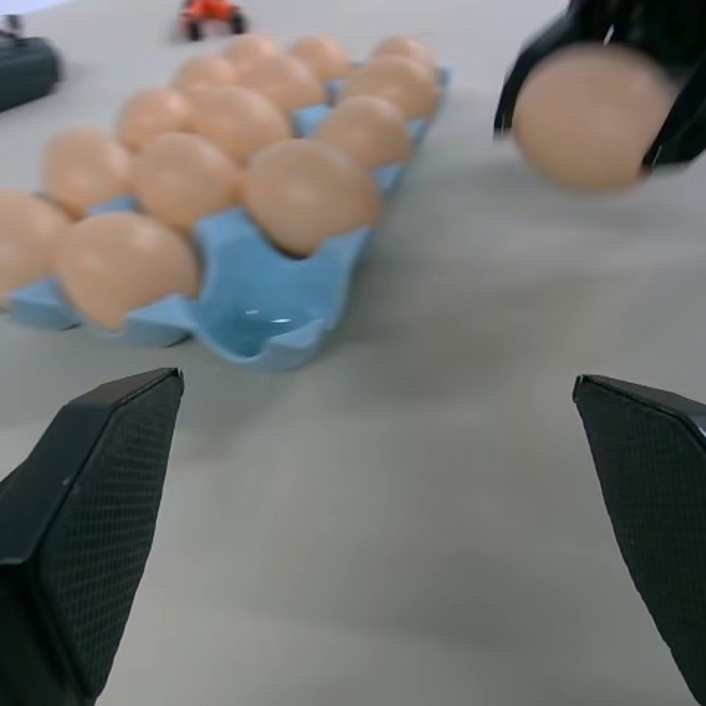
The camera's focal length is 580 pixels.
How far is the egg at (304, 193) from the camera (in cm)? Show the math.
True size ~ 3.7 cm
Opposite edges: (253, 217), (363, 166)
Size in the image = sqrt((363 - 253)**2 + (217 - 166)**2) = 121 px
Distance from the camera = focal length * true size / size in the image = 580 * 3.7 / 121 = 17.7 cm
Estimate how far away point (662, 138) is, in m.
0.162
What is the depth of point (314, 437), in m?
0.151
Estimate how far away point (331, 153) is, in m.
0.177
